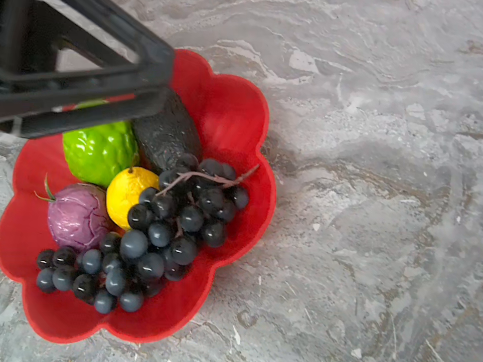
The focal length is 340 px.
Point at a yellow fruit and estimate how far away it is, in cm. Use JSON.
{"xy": [135, 179], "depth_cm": 26.7}
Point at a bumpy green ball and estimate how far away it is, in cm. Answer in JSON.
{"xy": [102, 147], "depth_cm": 28.4}
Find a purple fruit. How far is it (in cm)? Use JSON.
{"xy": [78, 220], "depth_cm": 27.9}
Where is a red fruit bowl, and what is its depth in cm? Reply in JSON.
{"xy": [225, 104], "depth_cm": 29.5}
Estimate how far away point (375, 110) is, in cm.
28.4
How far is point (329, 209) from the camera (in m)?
0.26
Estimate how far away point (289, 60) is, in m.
0.34
